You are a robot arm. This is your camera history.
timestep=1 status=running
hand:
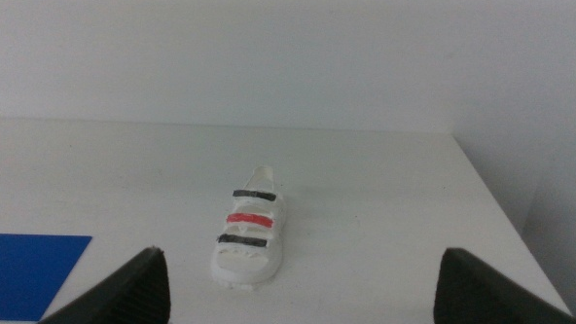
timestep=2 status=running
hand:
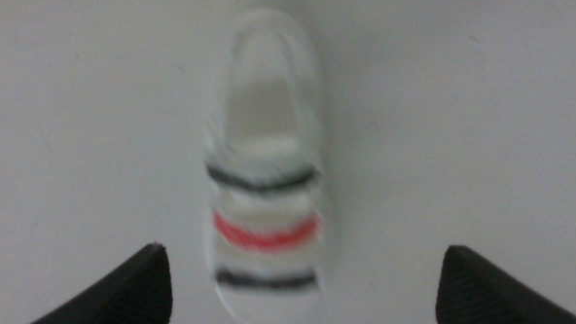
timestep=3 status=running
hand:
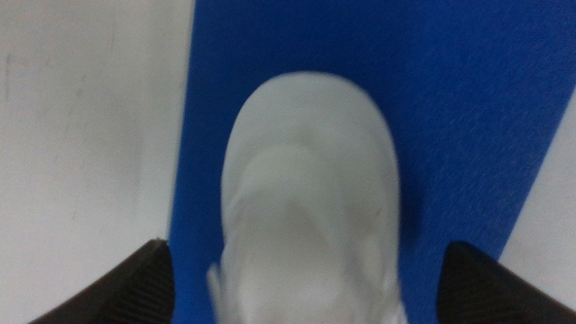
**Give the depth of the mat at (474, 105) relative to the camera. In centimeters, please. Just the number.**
11.8

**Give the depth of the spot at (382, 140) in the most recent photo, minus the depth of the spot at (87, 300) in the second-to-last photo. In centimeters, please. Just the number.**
3.7

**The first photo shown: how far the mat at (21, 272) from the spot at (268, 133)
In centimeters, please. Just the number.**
36.2

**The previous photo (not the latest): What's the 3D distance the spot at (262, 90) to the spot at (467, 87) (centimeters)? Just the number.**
9.4

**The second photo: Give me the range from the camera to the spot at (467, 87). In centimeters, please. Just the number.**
20.5

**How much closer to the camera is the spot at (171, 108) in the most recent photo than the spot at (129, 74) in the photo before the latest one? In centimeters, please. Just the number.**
6.8

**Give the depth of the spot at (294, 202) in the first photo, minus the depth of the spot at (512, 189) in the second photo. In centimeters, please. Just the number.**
25.8

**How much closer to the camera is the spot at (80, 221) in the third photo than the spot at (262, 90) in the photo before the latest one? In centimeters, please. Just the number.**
5.5

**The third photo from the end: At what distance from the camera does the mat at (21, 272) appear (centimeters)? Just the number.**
35.2

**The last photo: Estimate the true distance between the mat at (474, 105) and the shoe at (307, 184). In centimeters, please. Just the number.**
4.8

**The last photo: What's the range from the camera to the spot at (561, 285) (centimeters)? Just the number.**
12.5

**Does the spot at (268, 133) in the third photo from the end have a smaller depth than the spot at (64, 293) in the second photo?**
no

